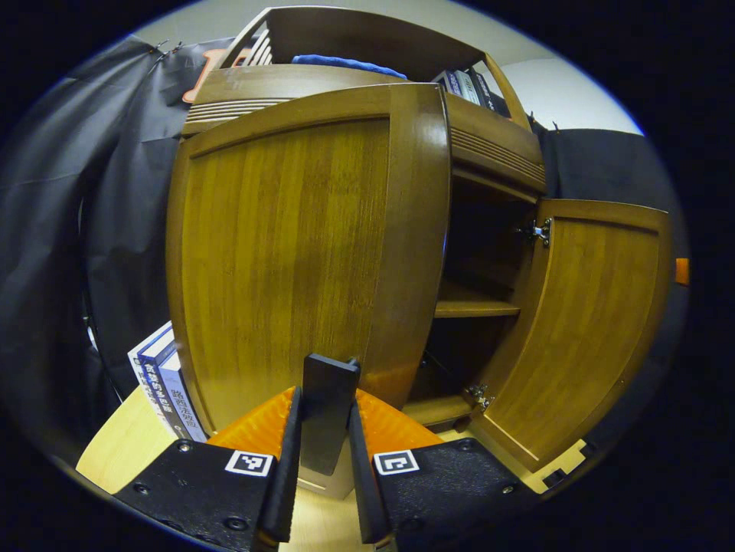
> Point 458,119 to point 426,423, how far? Report lengths in centimetres. Tell me briefly.
About 56.9cm apart.
> Point 449,341 vs point 458,119, which is nearer the lens? Answer in a sentence.
Point 458,119 is in front.
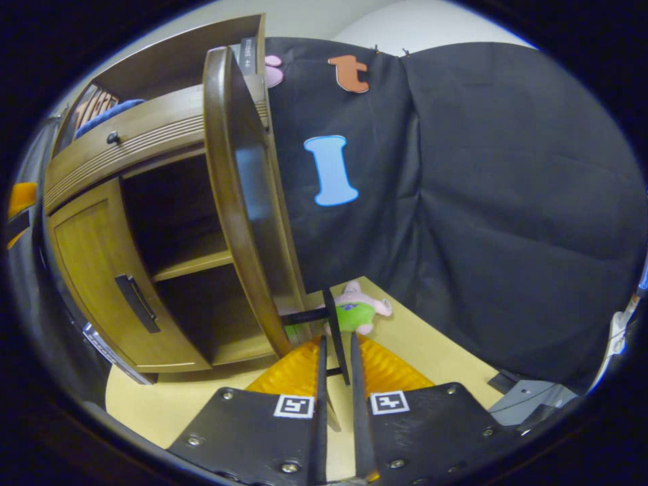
> Point 306,183 to point 332,247, how far? Report lengths in centimetres. Tell me briefly.
About 28.6cm apart.
> Point 430,133 vs point 156,234, which is nearer the lens? Answer in a sentence.
Point 156,234 is in front.
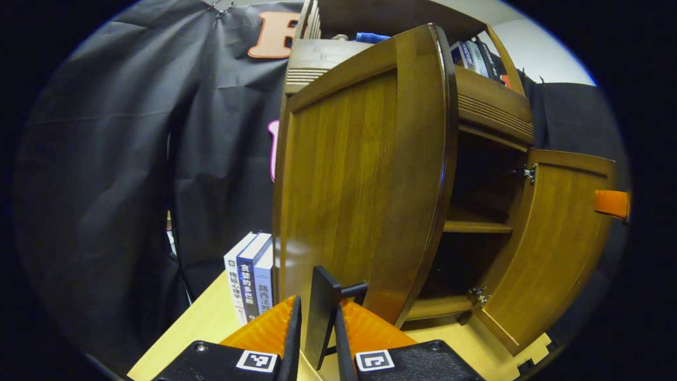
> Point 436,296 to point 263,241, how far? Report lengths in centimetres. Tell me briefly.
About 50.6cm apart.
> Point 282,284 vs point 210,61, which is nearer the lens? Answer in a sentence.
Point 282,284 is in front.
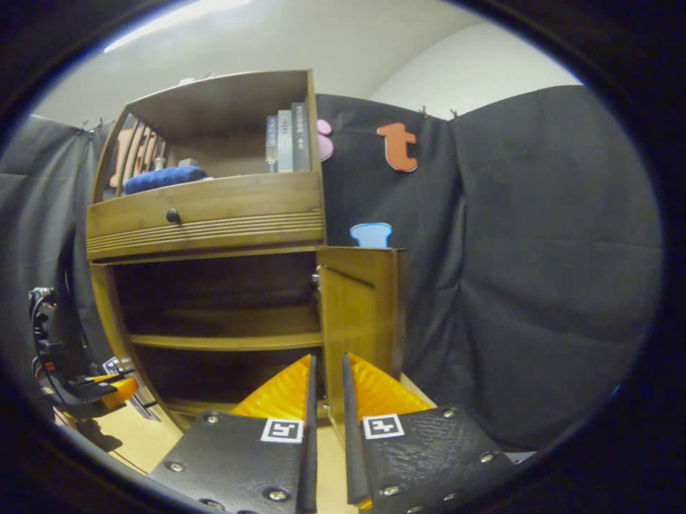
> Point 290,298 to point 434,311, how far? Report lengths in centimetres. Tell me briefly.
About 60.5cm apart.
> Point 287,343 vs point 509,251, which is nearer the lens? Answer in a sentence.
Point 287,343 is in front.
